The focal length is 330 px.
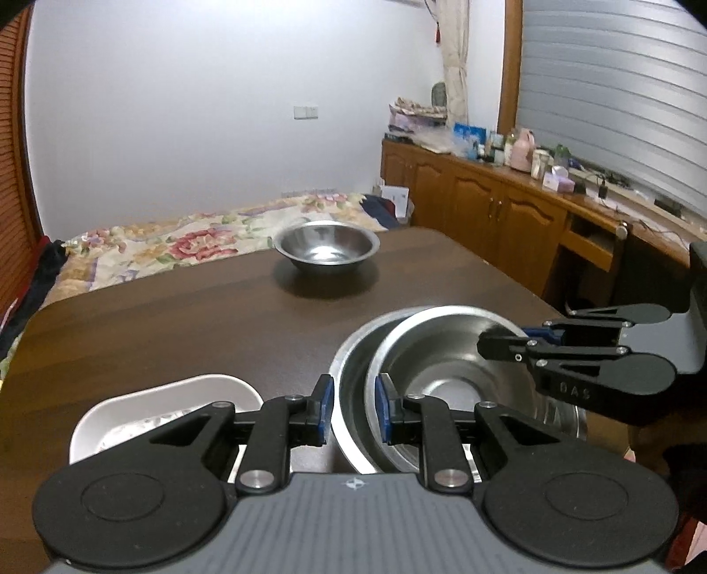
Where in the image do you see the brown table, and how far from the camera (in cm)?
[177, 327], 30.5 cm

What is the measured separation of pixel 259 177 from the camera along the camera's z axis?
196.5 cm

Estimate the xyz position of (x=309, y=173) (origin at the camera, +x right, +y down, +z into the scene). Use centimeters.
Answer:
(-32.2, -91.1, 209.8)

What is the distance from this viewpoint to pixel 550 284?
1.261 m

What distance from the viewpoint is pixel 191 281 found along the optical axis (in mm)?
377

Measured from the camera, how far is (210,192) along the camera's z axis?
6.132 feet

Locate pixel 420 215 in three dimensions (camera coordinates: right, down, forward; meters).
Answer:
(0.399, -0.581, 2.005)

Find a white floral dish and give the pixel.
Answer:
(168, 411)

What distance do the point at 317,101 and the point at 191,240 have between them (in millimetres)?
1366

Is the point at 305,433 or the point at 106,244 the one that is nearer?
the point at 305,433

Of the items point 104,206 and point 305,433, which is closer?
point 305,433

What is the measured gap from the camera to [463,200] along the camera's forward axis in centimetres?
160.4

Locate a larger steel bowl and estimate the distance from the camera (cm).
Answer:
(349, 375), 19.2 cm

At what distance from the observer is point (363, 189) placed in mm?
2337

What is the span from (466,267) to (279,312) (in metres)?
0.267

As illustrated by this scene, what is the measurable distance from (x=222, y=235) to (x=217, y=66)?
4.098 feet

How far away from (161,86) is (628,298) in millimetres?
2325

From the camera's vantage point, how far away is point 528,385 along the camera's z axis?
0.651ft

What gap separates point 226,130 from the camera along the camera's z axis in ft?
5.576

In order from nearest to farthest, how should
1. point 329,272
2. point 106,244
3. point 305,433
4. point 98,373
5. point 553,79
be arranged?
point 305,433, point 98,373, point 329,272, point 106,244, point 553,79
